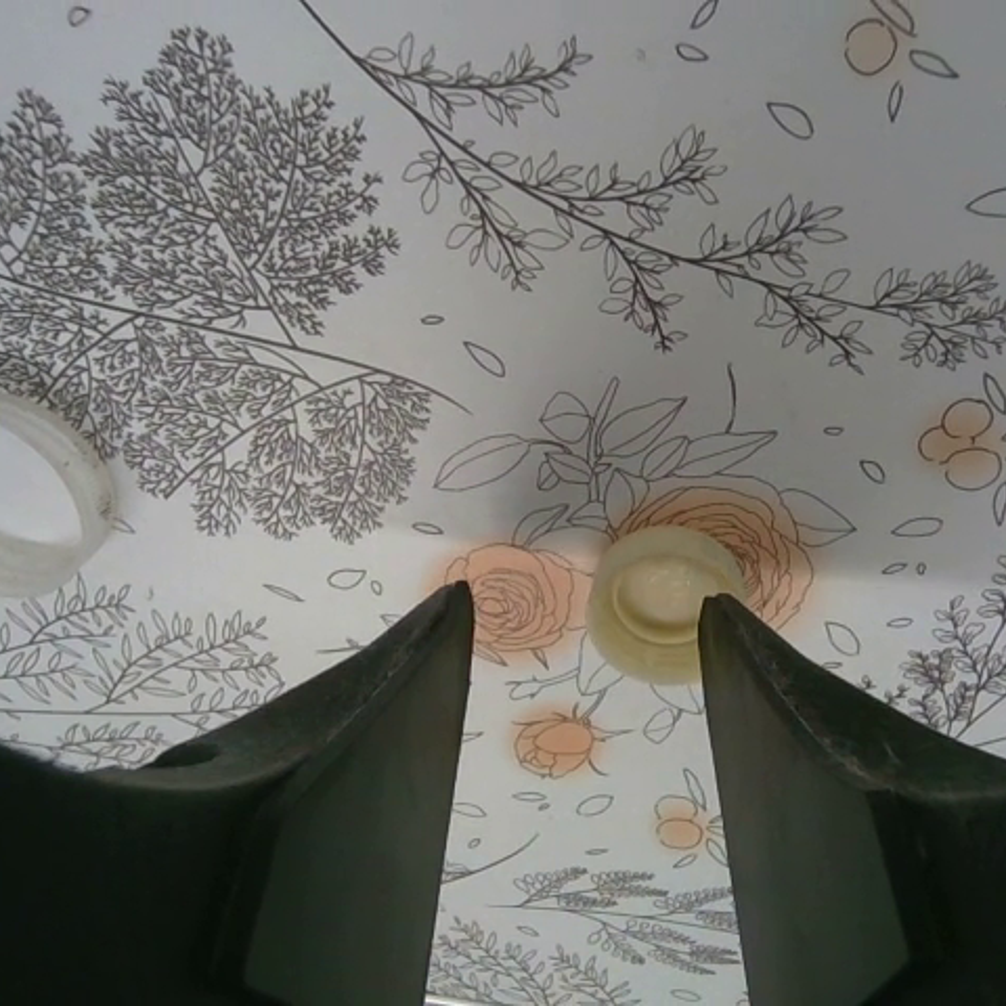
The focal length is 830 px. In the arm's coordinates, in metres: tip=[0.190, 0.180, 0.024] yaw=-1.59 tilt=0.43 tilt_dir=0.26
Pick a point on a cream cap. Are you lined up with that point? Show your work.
Cream cap: pixel (667, 598)
Going straight down, the gripper lands at: (591, 571)
Offset right in the image ≈ 0.015 m
Offset up in the image ≈ -0.003 m
Image right, in the arm's axes = (cos(yaw), sin(yaw)) = (cos(-1.59), sin(-1.59)) = (-0.019, -1.000)
Image up, in the arm's axes = (-sin(yaw), cos(yaw)) = (1.000, -0.019)
Move = offset right × image right + offset up × image up = 0.015 × (-0.019, -1.000) + (-0.003) × (1.000, -0.019) = (-0.003, -0.015) m
Target = tip + move = (0.190, 0.180) + (-0.003, -0.015) = (0.187, 0.165) m
Distance to move = √((-0.003)² + (-0.015)²) = 0.015 m
Lined up (within 0.02 m)? 0.015 < 0.02, so yes
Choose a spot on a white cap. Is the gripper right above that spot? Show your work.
White cap: pixel (3, 497)
Going straight down, the gripper lands at: (591, 571)
Offset right in the image ≈ -0.120 m
Offset up in the image ≈ 0.010 m
Image right, in the arm's axes = (cos(yaw), sin(yaw)) = (cos(-1.59), sin(-1.59)) = (-0.019, -1.000)
Image up, in the arm's axes = (-sin(yaw), cos(yaw)) = (1.000, -0.019)
Move = offset right × image right + offset up × image up = -0.120 × (-0.019, -1.000) + 0.010 × (1.000, -0.019) = (0.012, 0.120) m
Target = tip + move = (0.190, 0.180) + (0.012, 0.120) = (0.202, 0.300) m
Distance to move = √(0.012² + 0.120²) = 0.121 m
Lined up (within 0.02 m)? 0.121 ≥ 0.02, so no
